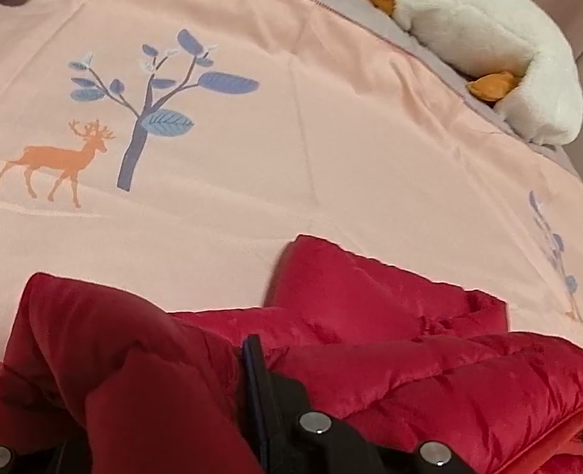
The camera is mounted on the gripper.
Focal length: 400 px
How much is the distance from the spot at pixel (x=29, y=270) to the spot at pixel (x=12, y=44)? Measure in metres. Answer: Straight line: 0.224 metres.
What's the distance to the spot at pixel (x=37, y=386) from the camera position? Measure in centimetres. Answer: It's roughly 8.1 centimetres from the lens.
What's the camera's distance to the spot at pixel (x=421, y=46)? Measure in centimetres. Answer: 57.1 centimetres.
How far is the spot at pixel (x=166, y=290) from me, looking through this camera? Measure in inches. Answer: I'd estimate 7.6 inches.
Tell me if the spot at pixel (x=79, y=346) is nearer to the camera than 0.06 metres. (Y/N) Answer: N.
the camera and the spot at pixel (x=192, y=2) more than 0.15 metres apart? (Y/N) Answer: Y.
